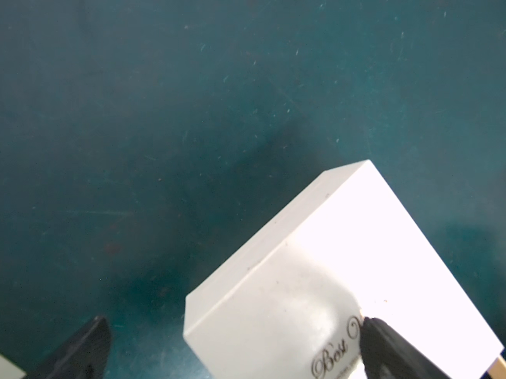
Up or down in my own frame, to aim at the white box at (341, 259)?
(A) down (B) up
B
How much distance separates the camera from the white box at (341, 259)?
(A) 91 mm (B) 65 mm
A
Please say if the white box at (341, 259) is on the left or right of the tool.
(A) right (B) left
A
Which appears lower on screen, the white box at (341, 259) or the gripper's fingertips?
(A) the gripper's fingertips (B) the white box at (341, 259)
A
